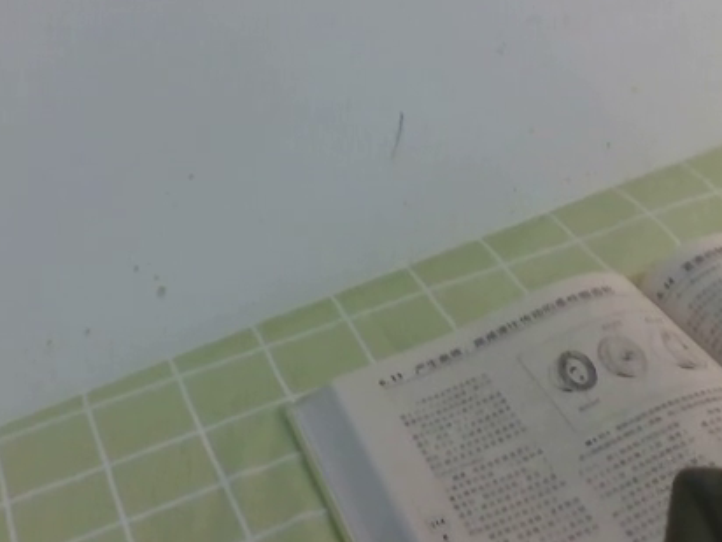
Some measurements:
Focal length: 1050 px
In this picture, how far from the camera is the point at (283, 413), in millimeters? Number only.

560

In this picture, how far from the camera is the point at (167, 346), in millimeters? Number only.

600

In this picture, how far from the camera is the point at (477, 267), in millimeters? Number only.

653

